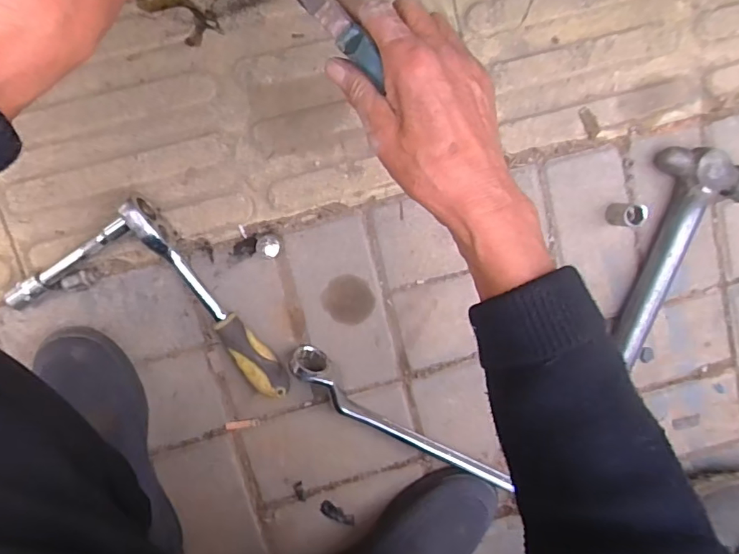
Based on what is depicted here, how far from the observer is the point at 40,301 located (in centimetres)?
50.6

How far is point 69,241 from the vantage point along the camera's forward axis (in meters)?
0.509

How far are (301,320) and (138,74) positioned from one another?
0.300 m

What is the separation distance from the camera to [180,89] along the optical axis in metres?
0.497

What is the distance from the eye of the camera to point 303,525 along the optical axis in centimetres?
57.6

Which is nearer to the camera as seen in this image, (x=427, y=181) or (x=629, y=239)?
(x=427, y=181)

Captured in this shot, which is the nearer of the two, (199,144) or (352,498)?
(199,144)

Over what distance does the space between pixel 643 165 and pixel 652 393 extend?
275 mm

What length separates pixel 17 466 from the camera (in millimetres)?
250

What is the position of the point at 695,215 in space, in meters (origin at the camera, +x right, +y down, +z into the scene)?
(0.352, -0.066, 0.538)

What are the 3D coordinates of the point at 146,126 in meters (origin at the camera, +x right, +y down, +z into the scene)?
(-0.225, -0.152, 0.501)

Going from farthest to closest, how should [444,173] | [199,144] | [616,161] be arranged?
[616,161], [199,144], [444,173]

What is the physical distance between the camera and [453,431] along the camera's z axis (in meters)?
0.573

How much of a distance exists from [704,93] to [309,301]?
19.75 inches

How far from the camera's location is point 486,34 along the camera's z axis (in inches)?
20.74

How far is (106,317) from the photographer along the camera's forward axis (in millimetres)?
519

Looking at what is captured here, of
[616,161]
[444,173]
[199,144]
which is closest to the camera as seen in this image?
[444,173]

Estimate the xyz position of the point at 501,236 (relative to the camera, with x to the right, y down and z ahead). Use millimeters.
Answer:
(72, -22, 269)

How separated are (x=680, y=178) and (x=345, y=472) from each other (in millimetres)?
501

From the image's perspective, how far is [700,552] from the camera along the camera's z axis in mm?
234

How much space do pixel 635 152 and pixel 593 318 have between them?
0.374 metres

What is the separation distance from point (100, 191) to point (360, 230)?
0.266m
